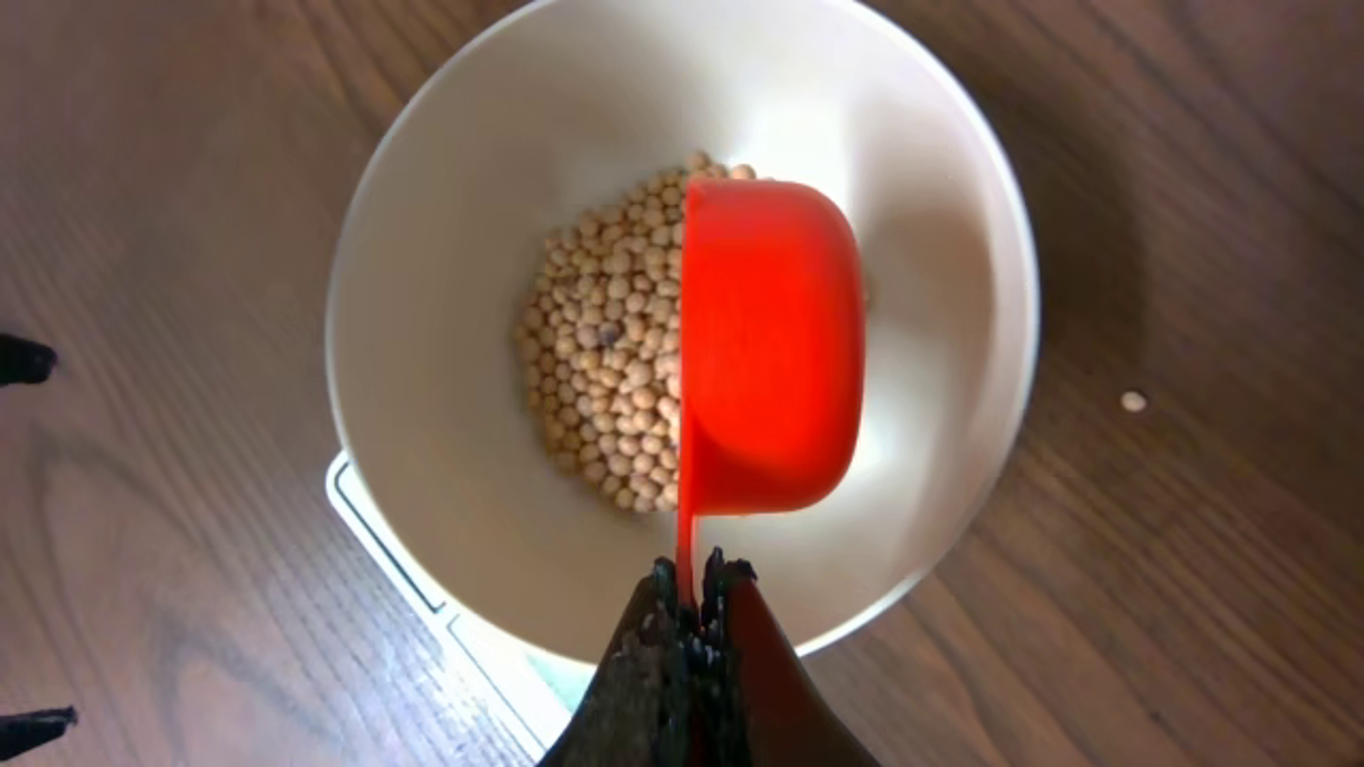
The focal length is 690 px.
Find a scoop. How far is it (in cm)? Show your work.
Pixel: (774, 322)
Edge pixels: (683, 391), (860, 394)
Apparent span = sqrt((860 - 683)**2 + (394 - 391)**2) = 177 px
Actual span ~ 2.6 cm
Depth = focal length * actual span / apparent span = 690 * 2.6 / 177 = 10.1 cm
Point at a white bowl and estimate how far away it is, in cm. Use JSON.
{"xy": [599, 86], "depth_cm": 19.6}
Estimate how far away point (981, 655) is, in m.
0.230
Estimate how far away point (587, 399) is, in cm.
21.9
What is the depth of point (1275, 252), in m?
0.224
